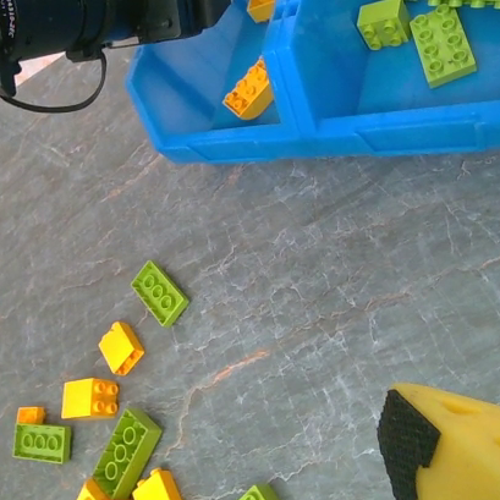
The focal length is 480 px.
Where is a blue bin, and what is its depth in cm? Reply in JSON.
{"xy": [347, 100], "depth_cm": 37.3}
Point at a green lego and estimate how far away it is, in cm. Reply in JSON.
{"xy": [438, 31], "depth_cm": 35.5}
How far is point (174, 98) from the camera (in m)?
0.45
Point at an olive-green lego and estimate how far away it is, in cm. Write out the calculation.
Pixel: (383, 21)
Edge pixels: (378, 1), (389, 45)
Span in pixels = √((389 − 378)² + (45 − 1)²) = 45 px
Physical span ≈ 3.5 cm
Depth = focal length × physical span / span in pixels = 480 × 3.5 / 45 = 37.3 cm
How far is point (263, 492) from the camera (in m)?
0.32
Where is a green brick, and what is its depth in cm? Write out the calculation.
Pixel: (131, 446)
Edge pixels: (107, 494), (146, 415)
Span in pixels = √((146 − 107)² + (494 − 415)²) = 88 px
Physical span ≈ 6.9 cm
Depth = focal length × physical span / span in pixels = 480 × 6.9 / 88 = 37.6 cm
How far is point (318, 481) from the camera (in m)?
0.31
